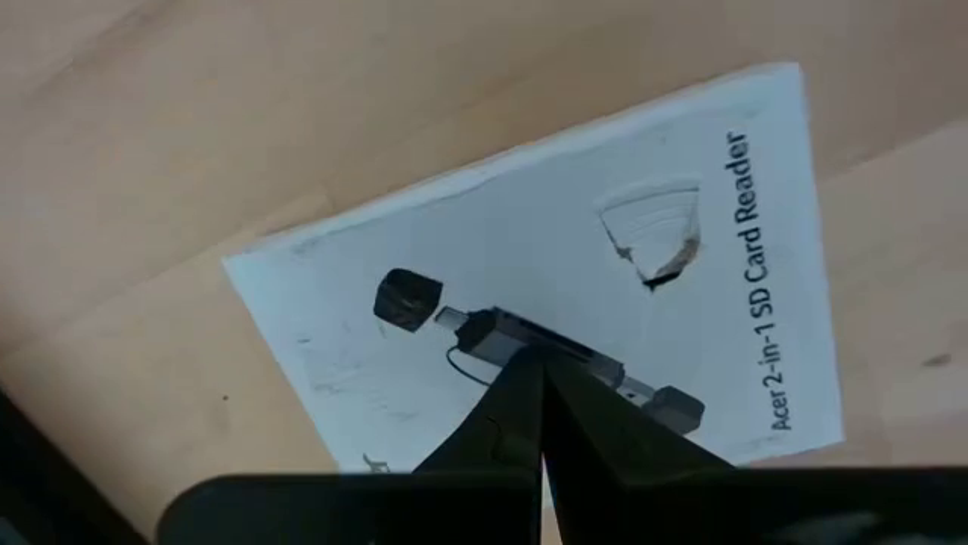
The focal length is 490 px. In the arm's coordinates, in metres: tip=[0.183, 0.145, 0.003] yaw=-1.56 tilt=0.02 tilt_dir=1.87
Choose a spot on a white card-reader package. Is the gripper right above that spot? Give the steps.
White card-reader package: at (560, 259)
Where the gripper would land: (530, 336)
Gap right in the image ≈ 0.005 m
Gap up in the image ≈ 0.025 m
Image right, in the arm's axes = (cos(yaw), sin(yaw)) = (cos(-1.56), sin(-1.56)) = (0.011, -1.000)
Image up, in the arm's axes = (-sin(yaw), cos(yaw)) = (1.000, 0.011)
Move = gap right × image right + gap up × image up = 0.005 × (0.011, -1.000) + 0.025 × (1.000, 0.011) = (0.025, -0.005) m
Target = tip + move = (0.183, 0.145) + (0.025, -0.005) = (0.208, 0.140) m
Distance to move = √(0.025² + (-0.005)²) = 0.025 m
Lined up (within 0.02 m)? 0.025 ≥ 0.02, so no
